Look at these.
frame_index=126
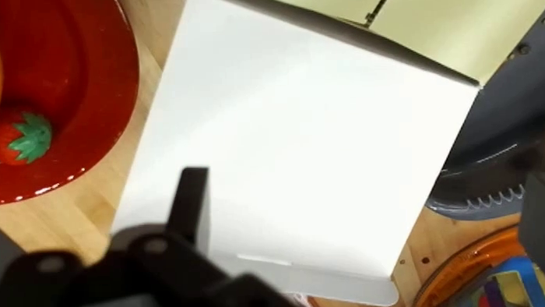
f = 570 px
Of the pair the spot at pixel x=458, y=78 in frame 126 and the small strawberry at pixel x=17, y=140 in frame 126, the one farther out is the small strawberry at pixel x=17, y=140 in frame 126.
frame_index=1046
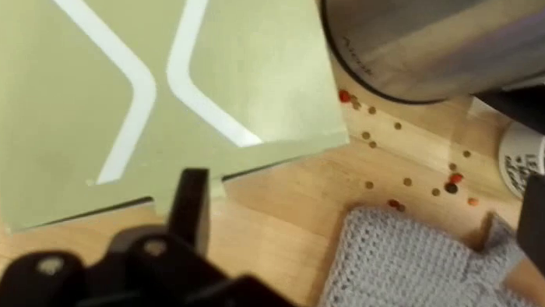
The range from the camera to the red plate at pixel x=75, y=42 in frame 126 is 38.8 centimeters.
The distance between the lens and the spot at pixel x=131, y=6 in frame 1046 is 24.9 centimeters.
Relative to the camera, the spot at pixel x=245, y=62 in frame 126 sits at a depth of 23.5 centimeters.
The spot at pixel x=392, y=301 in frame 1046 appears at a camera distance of 41.3 centimeters.
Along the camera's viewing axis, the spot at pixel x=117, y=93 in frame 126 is 40.6 centimeters out.
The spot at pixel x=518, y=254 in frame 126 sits 63.0 centimeters from the camera.
